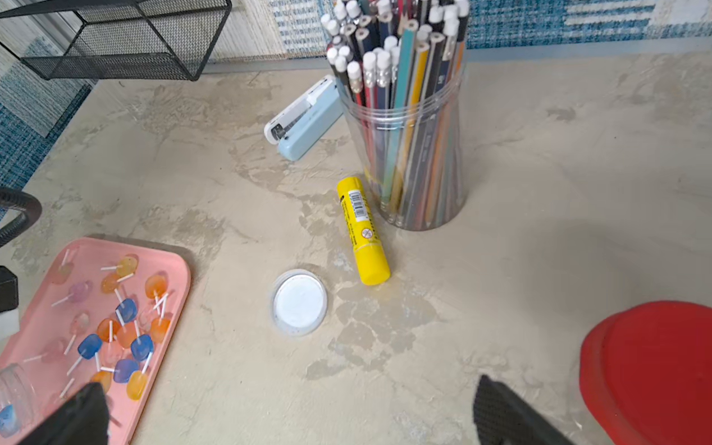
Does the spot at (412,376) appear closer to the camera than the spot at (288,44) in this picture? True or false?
True
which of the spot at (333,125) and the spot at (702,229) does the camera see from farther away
The spot at (333,125)
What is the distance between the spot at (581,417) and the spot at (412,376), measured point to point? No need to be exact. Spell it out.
One hundred five millimetres
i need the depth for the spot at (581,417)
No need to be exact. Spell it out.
Two hundred eighty-one millimetres
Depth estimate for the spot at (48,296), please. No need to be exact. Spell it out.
Four hundred sixteen millimetres
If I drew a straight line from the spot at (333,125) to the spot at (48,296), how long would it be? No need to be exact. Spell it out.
Four hundred one millimetres
